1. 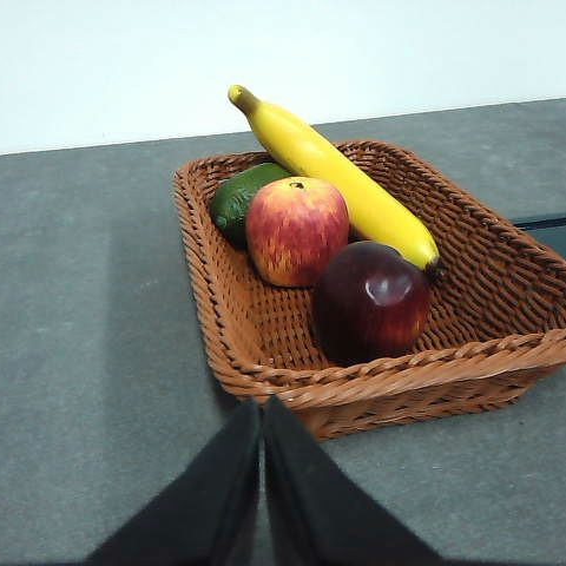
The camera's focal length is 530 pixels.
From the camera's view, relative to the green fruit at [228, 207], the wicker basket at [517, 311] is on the right.
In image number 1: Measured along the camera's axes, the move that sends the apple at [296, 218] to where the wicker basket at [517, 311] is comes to 12cm to the right, 6cm down and 3cm back.
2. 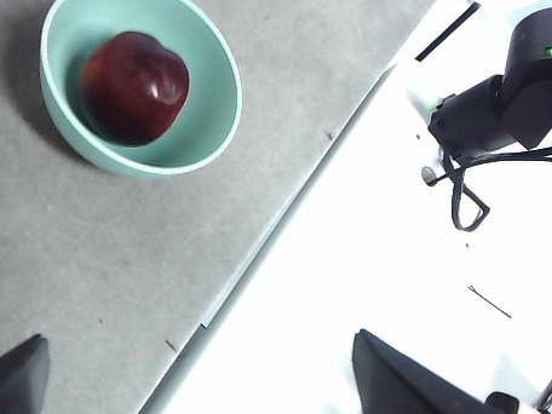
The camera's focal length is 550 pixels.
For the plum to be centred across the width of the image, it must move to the right.
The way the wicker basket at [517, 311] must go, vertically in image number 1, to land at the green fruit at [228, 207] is up.
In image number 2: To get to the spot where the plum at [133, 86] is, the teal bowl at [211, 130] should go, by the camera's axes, 4cm to the left, 2cm up and 4cm back.
